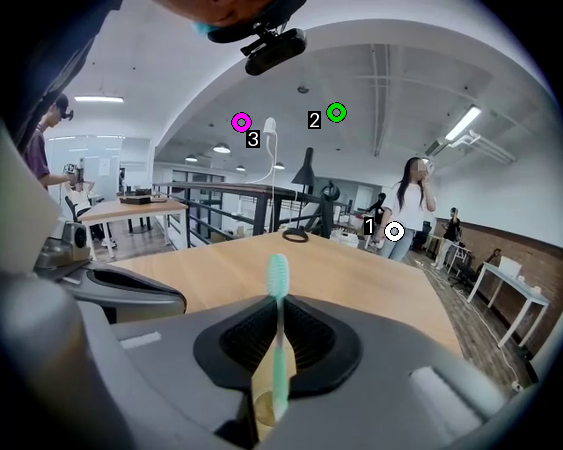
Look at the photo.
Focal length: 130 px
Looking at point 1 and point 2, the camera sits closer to point 1.
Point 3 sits 3.3 metres from the camera.
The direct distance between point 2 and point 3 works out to 2.7 metres.
